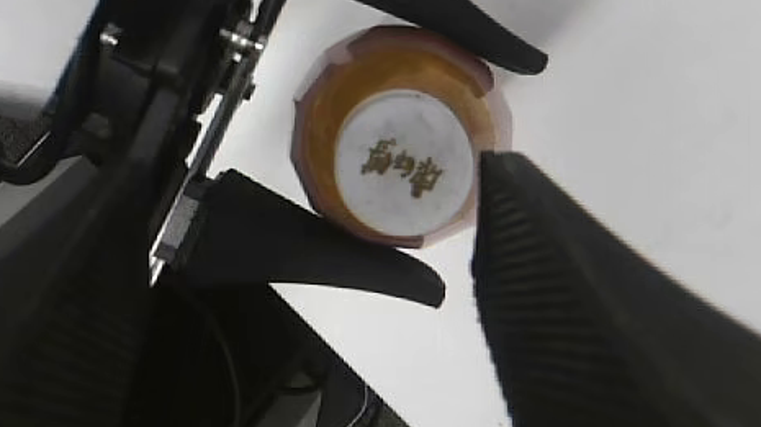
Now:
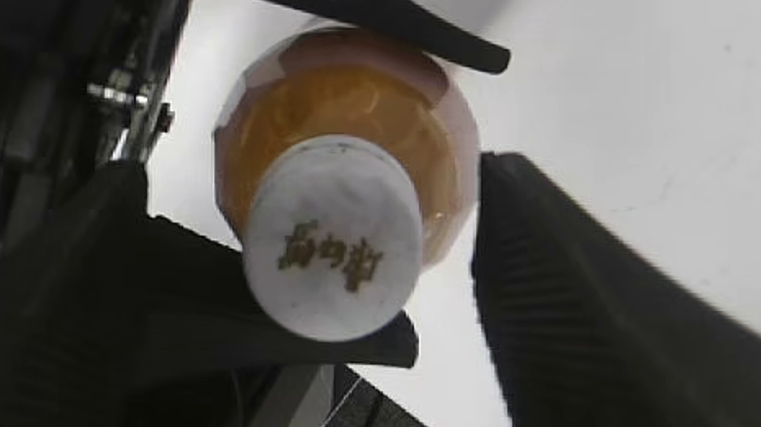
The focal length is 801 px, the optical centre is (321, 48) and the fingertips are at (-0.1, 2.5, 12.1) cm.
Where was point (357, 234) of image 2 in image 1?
[425, 154]
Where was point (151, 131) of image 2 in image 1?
[244, 88]
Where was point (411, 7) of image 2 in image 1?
[473, 9]
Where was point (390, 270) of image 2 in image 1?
[447, 184]
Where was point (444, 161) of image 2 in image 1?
[484, 133]
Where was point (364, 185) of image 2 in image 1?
[435, 118]
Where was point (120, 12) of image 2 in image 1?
out of view
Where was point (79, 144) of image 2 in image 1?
[197, 84]
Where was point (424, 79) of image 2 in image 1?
[475, 71]
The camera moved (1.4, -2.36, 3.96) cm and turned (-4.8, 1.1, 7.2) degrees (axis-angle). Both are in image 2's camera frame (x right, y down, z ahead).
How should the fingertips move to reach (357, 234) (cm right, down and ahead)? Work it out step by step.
In image 1: (425, 154)
Lens distortion: small
With the camera's turn undone = (425, 154) rotated by (4.8, -1.1, -7.2) degrees = (417, 74)
Shift in y = 74 - 234 = -160 px
Pixels from centre = 74 - 48 = 26 px
Depth = (focal length · move down - pixels from centre · move ahead) / shift = (801 · (-2.36) - 26 · 3.96) / (-160) = (-1890.36 - 102.96) / (-160) = -1993.32 / (-160) = 12.5 cm
Right of the camera = (x - centre x) · depth / focal length = (357 - 321) · 12.5 / 801 = 0.6 cm
Down from the camera = (y - centre y) · depth / focal length = (234 - 48) · 12.5 / 801 = 2.9 cm
From the fingertips = (right, down, depth) - fingertips = (0.6, 2.9, 12.5) - (-0.1, 2.5, 12.1) = (0.7, 0.4, 0.4) cm
Between the fingers? yes
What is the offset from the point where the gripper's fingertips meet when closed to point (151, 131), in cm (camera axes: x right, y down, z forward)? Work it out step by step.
In image 1: (244, 88)
Lens distortion: small
With the camera's turn undone = (244, 88) rotated by (4.8, -1.1, -7.2) degrees = (230, 31)
Shift in y = 31 - 131 = -100 px
Pixels from centre = 31 - 48 = -17 px
Depth = (focal length · move down - pixels from centre · move ahead) / shift = (801 · (-2.36) - (-17) · 3.96) / (-100) = (-1890.36 - (-67.32)) / (-100) = -1823.04 / (-100) = 18.2 cm
Right of the camera = (x - centre x) · depth / focal length = (151 - 321) · 18.2 / 801 = -3.9 cm
Down from the camera = (y - centre y) · depth / focal length = (131 - 48) · 18.2 / 801 = 1.9 cm
From the fingertips = (right, down, depth) - fingertips = (-3.9, 1.9, 18.2) - (-0.1, 2.5, 12.1) = (-3.8, -0.6, 6.1) cm
Between the fingers? no
